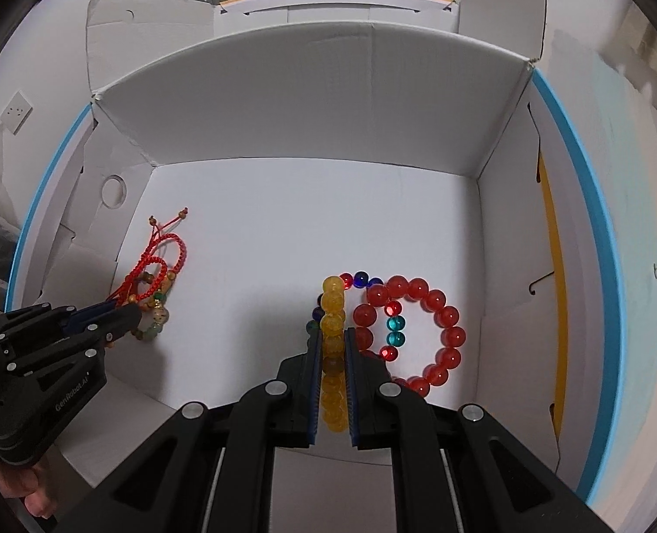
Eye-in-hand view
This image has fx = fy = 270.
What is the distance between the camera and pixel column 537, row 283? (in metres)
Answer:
I'd estimate 0.098 m.
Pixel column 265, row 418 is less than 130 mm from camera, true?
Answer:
yes
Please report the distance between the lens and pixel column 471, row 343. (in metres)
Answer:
Looks like 0.154 m.
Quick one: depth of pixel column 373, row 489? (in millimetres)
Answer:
Close to 131 mm.
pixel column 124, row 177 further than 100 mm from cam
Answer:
yes
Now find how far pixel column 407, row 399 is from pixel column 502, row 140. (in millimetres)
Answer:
171 mm or so.
